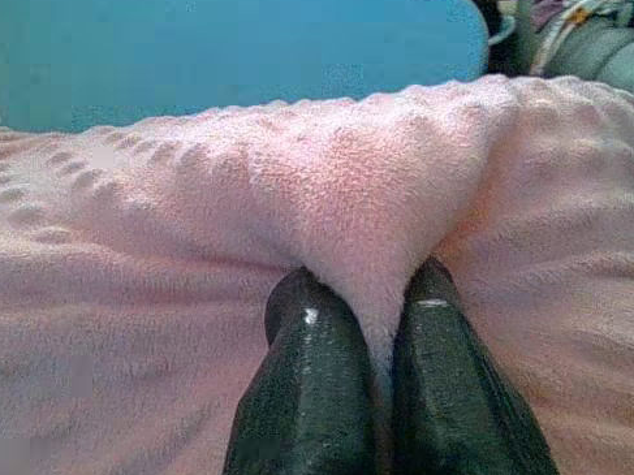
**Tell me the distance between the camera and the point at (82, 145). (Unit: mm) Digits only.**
169

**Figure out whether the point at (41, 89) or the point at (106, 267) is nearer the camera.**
point at (106, 267)

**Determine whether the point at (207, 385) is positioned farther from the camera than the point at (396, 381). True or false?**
true

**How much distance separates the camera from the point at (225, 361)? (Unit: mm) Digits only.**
102

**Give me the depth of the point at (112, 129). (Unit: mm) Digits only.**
177

